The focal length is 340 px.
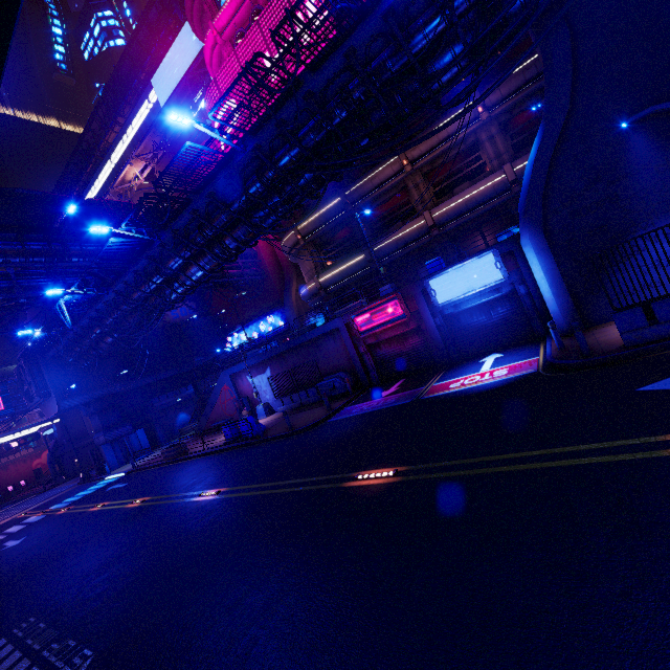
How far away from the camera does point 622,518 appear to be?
167 inches

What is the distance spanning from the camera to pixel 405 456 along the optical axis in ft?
28.7

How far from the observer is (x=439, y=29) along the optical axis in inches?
422

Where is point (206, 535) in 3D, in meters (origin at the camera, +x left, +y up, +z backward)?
(3.43, -5.36, -8.96)

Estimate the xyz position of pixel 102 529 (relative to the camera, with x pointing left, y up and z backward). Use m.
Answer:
(9.65, -8.04, -13.88)

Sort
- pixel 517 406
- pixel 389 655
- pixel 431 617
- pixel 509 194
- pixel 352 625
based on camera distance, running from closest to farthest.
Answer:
pixel 389 655 → pixel 431 617 → pixel 352 625 → pixel 517 406 → pixel 509 194

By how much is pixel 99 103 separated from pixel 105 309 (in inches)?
1604

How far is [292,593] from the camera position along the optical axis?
5.38 meters

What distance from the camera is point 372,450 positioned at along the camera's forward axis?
10180 mm

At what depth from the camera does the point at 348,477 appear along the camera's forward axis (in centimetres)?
892

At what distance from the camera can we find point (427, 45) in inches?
406

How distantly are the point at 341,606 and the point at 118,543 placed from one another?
10294mm

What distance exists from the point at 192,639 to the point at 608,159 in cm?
1766

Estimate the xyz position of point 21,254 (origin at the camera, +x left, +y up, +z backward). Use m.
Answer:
(21.66, 5.53, -23.14)

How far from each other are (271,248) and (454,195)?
2690cm

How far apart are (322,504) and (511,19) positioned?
1535 centimetres

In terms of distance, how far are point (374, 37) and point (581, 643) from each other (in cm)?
1504

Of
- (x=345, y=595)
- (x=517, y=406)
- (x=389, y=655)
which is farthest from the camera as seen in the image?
(x=517, y=406)

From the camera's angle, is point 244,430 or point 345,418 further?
point 244,430

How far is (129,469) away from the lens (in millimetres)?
28359

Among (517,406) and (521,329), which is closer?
(517,406)

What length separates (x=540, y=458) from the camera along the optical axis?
247 inches

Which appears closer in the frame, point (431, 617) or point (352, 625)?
point (431, 617)
